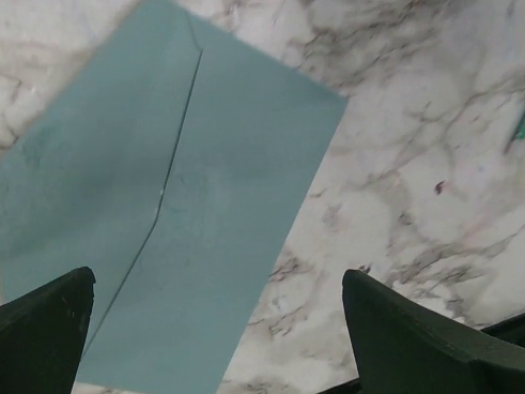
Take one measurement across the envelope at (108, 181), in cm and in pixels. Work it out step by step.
Physical size ~ 16.2 cm
Endpoints: (18, 140), (275, 259)
Size in pixels = sqrt((275 - 18)**2 + (259 - 140)**2) = 283 px
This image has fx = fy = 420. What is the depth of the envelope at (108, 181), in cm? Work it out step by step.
Distance from the camera = focal length * physical size / size in pixels = 420 * 16.2 / 283 = 24.0 cm
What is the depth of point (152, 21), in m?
0.209
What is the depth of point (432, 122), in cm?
28.1
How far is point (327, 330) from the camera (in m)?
0.306
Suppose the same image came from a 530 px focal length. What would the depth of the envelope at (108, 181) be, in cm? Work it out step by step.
Distance from the camera = focal length * physical size / size in pixels = 530 * 16.2 / 283 = 30.3 cm
